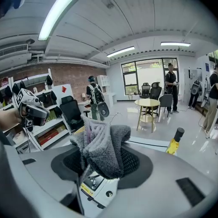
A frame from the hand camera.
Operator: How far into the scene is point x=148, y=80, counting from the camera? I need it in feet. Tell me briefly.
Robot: Approximately 12.2 feet.
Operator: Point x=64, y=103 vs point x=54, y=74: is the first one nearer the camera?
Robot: yes
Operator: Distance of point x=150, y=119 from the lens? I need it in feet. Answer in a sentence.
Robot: It's 5.2 feet away.
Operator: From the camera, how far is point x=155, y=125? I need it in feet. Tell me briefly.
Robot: 5.8 feet, roughly.
